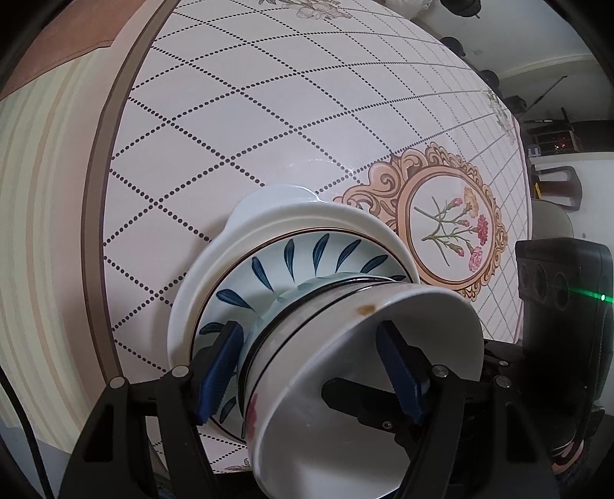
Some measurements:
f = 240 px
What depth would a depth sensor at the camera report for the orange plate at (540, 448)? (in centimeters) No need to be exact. No orange plate in view, so I can't say.
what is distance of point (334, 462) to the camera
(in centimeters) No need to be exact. 10 cm
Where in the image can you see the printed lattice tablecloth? (250, 115)
